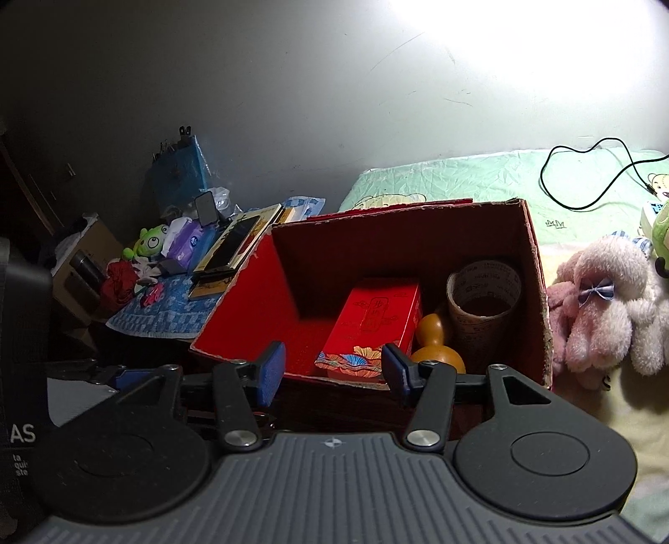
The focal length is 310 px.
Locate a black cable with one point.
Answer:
(586,176)

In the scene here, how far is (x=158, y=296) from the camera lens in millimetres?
634

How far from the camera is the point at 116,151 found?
0.855m

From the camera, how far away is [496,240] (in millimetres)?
265

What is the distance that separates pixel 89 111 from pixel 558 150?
1408 mm

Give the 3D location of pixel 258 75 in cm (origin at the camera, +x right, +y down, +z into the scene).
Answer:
(-16.7, -42.7, 56.9)

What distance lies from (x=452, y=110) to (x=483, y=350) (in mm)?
462

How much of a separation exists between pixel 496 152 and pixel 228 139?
2.046 feet

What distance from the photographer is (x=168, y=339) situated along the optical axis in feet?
1.701

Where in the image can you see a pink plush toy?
[606,301]

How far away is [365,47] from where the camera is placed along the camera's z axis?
1.555 feet

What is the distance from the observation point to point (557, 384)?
21.7 cm

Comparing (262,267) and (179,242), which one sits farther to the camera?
(179,242)

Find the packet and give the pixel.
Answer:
(372,322)

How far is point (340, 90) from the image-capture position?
1.809ft

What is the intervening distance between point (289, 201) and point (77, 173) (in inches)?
46.28

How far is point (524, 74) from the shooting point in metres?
0.401

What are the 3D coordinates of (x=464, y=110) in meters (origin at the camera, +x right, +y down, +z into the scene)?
(0.245, -0.305, 0.499)

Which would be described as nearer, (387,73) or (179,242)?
(387,73)

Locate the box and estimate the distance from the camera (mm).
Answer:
[247, 301], 313 mm
